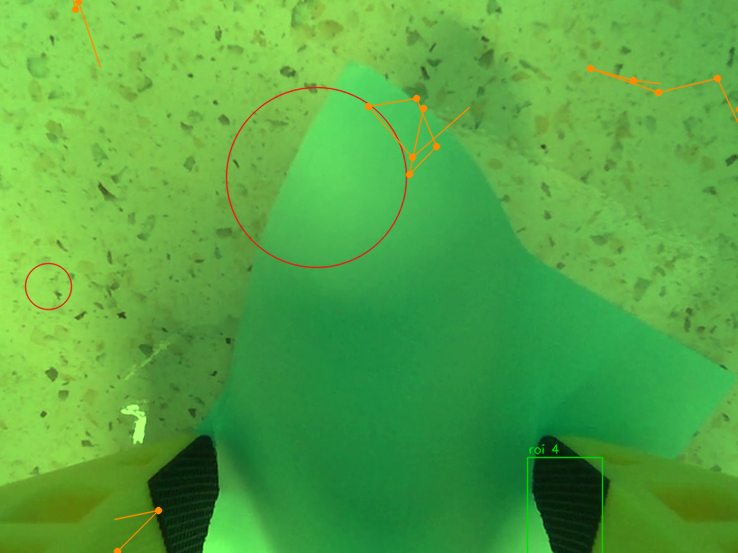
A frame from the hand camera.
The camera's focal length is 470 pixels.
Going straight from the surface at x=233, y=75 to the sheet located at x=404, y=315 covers 53 mm.
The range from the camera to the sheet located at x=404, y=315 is 88 mm.
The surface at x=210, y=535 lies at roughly 96 mm from the camera.
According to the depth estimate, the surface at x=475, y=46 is 83 mm from the camera.
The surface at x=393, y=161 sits 85 mm from the camera.
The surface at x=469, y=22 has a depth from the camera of 82 mm.
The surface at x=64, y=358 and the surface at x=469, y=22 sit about 98 mm from each other.
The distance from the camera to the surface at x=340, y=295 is 88 mm.
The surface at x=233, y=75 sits 84 mm from the camera.
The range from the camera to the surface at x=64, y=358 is 91 mm.
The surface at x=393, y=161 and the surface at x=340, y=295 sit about 26 mm from each other.
